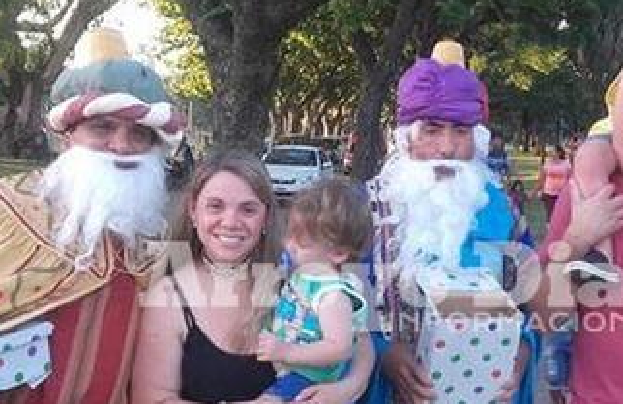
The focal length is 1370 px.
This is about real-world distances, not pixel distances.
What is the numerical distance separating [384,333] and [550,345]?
0.44 meters

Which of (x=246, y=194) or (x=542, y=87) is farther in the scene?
(x=542, y=87)

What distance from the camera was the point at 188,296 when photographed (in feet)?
9.69

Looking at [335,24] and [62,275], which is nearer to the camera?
[62,275]

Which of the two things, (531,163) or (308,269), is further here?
(531,163)

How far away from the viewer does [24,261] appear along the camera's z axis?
294 cm

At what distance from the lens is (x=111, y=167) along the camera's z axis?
304 centimetres

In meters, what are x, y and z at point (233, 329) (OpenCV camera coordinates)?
(-0.17, 0.27, 2.95)

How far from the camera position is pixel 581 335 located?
325 cm

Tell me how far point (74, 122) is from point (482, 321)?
3.29 ft

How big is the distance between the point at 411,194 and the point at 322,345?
0.61 meters

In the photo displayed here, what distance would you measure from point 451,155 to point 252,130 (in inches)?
438

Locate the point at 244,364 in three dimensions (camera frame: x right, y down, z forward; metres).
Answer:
(-0.14, 0.35, 2.93)

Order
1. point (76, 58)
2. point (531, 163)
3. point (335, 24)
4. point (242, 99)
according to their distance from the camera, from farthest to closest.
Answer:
point (531, 163) > point (335, 24) > point (242, 99) > point (76, 58)

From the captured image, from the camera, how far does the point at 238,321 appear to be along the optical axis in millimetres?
2957

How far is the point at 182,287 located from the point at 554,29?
22656 millimetres

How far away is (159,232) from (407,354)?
0.63 meters

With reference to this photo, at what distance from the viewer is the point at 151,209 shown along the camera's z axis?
10.1ft

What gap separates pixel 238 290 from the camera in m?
2.96

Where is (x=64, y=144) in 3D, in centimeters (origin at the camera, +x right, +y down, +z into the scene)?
(-55, -13, 317)

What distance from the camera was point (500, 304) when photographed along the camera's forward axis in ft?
10.0

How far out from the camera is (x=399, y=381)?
3138 mm

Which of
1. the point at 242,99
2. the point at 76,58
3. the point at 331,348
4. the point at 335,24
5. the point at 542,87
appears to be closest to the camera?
the point at 331,348
